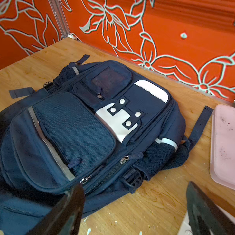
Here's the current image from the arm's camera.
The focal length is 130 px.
- Please find the distance between the bag located at (65, 138) and the gripper's fingertips. Use a full sentence.
- The distance from the fingertips to the bag located at (65, 138) is 23.6 cm.
- What's the horizontal offset of the pink flat case located at (233, 146) from the tool tip in this view? Use a full sentence.
- The arm's lateral step to align the jaws with the pink flat case located at (233, 146) is 22.8 cm right.
- Given the gripper's current pointing direction, how far ahead of the fingertips is the pink flat case located at (233, 146)? Use a full sentence.
- Measured along the approach axis, the fingertips are short of the pink flat case located at (233, 146) by 17.1 cm.
